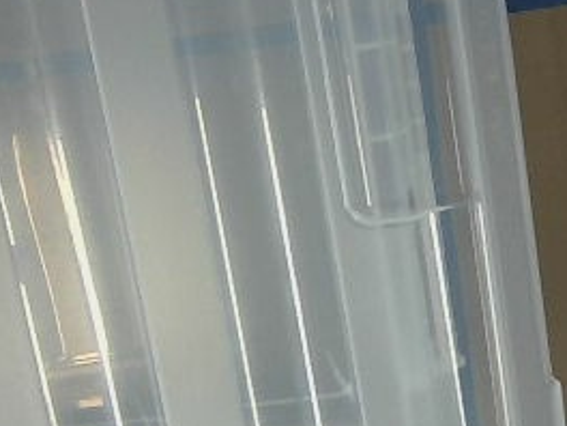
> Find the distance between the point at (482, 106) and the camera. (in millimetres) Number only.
296
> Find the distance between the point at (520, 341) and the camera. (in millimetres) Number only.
305
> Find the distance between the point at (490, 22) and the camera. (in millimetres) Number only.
290
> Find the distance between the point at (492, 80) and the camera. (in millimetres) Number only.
292
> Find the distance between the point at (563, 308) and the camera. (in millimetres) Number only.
470
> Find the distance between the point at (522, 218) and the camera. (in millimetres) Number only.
295
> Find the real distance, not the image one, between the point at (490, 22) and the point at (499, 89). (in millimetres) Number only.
20
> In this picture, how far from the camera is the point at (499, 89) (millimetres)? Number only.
292
